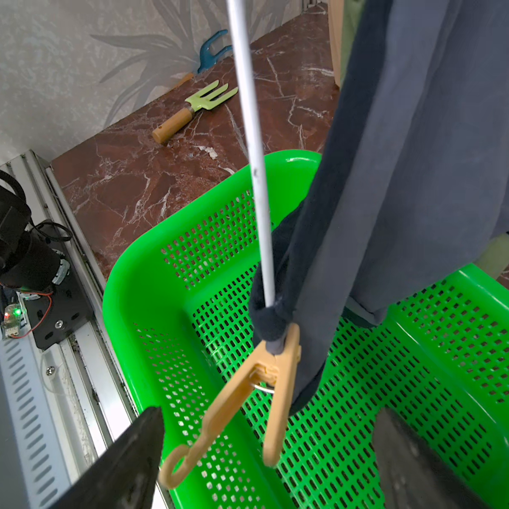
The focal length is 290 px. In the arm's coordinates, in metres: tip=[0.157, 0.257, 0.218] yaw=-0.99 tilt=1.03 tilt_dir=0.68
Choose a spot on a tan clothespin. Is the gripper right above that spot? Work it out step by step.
Tan clothespin: at (268, 368)
Going straight down, the gripper lands at: (273, 423)
Offset right in the image ≈ -0.003 m
Offset up in the image ≈ 0.020 m
Image right, in the arm's axes = (cos(yaw), sin(yaw)) = (cos(-0.99), sin(-0.99)) = (0.549, -0.836)
Image up, in the arm's axes = (-sin(yaw), cos(yaw)) = (0.836, 0.549)
Move = offset right · image right + offset up · image up = -0.003 · (0.549, -0.836) + 0.020 · (0.836, 0.549) = (0.015, 0.013) m
Goal = tip + move = (0.157, 0.257) + (0.015, 0.013) = (0.172, 0.270) m
Distance to move = √(0.015² + 0.013²) = 0.01985 m
Lined up (within 0.02 m)? 0.01985 < 0.02, so yes
